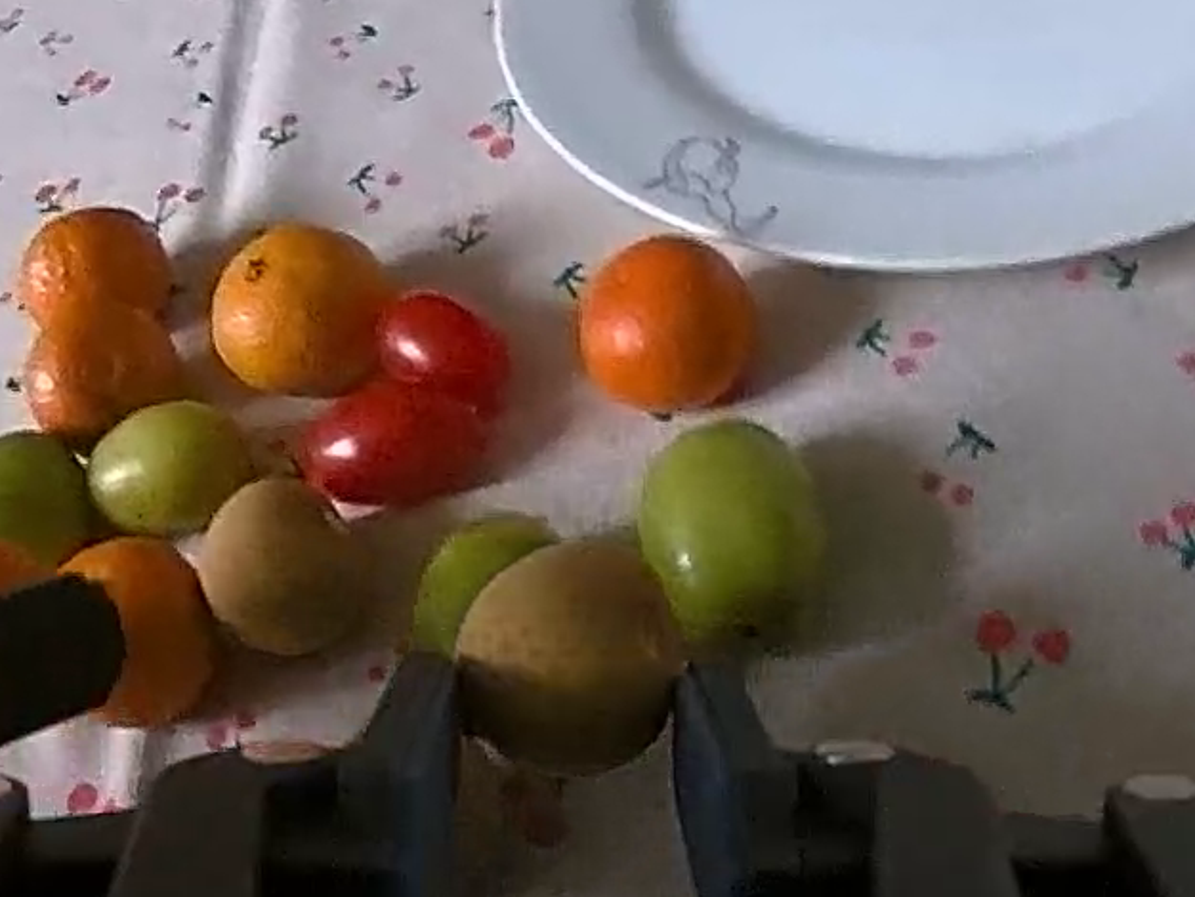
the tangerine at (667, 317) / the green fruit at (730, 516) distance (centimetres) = 4.2
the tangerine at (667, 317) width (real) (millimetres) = 29
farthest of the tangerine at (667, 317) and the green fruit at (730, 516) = tangerine
